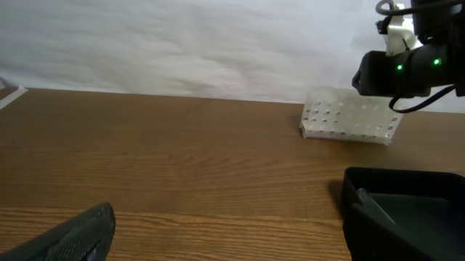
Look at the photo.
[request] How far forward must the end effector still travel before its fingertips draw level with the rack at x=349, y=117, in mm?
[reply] About 358 millimetres.
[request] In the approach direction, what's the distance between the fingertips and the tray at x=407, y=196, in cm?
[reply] About 20.7 centimetres.
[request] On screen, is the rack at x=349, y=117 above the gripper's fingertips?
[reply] Yes.
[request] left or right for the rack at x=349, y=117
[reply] Right.
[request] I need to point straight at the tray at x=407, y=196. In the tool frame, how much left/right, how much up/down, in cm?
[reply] Right 26.4 centimetres, down 16.9 centimetres.
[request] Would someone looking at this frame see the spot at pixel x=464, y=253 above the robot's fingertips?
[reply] No.
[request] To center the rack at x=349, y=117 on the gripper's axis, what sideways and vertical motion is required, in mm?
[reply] Right 226 millimetres, down 104 millimetres.
